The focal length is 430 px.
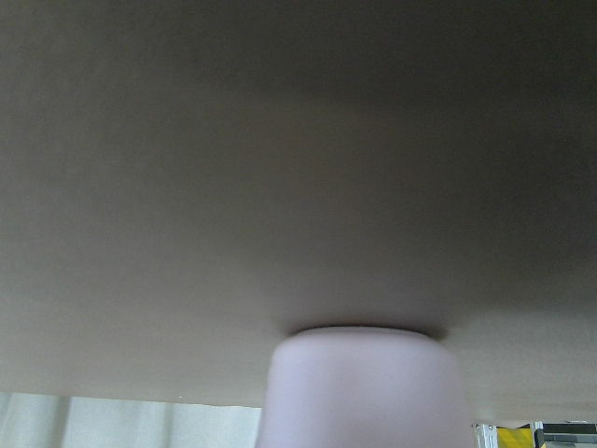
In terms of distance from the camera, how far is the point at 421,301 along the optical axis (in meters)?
0.10

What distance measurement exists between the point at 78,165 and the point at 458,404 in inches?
3.95

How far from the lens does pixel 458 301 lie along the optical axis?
0.317ft

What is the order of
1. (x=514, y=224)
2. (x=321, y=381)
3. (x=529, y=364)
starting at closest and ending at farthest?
(x=514, y=224) < (x=321, y=381) < (x=529, y=364)

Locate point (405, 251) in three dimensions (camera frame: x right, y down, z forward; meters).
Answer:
(0.018, 0.004, 0.073)

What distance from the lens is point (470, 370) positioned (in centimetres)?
19.9

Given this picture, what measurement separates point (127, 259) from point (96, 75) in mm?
52

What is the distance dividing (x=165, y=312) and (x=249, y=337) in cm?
3.7

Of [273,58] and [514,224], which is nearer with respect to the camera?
[273,58]

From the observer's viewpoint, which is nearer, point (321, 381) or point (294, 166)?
point (294, 166)

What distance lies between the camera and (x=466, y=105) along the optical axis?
0.04 m

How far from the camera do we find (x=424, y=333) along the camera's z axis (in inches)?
4.93

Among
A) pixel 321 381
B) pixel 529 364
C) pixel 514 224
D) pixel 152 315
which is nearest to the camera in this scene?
pixel 514 224

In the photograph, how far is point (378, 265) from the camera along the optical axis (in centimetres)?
7.9

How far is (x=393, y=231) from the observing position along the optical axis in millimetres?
66

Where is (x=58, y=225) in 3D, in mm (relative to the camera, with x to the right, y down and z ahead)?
(-39, 0, 70)

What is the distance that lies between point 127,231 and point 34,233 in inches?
0.68

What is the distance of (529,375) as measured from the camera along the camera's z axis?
0.686 feet

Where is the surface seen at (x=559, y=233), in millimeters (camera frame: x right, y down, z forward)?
(38, 1, 64)

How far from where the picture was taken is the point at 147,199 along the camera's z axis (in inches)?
2.37

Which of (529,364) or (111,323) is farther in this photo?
(529,364)

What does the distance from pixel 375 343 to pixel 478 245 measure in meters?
0.05
